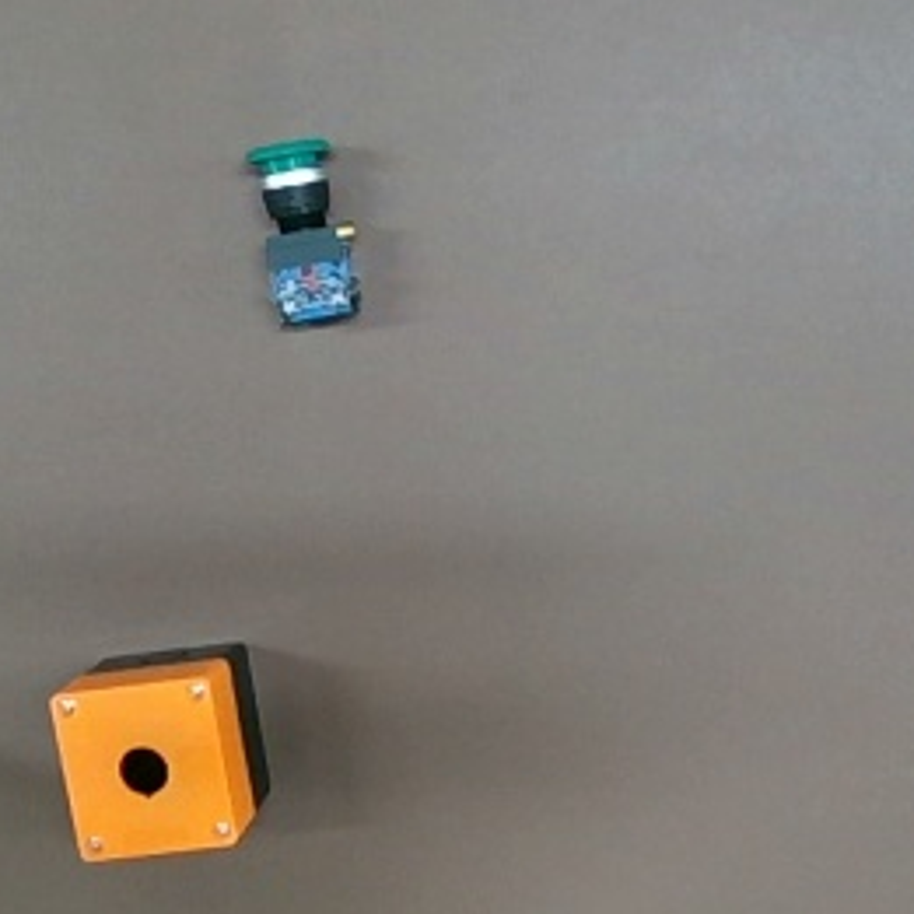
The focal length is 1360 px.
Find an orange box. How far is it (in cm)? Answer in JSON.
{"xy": [159, 733], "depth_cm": 58.7}
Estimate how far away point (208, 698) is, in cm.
58.5
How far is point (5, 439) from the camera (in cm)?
63.3
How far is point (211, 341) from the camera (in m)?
0.624
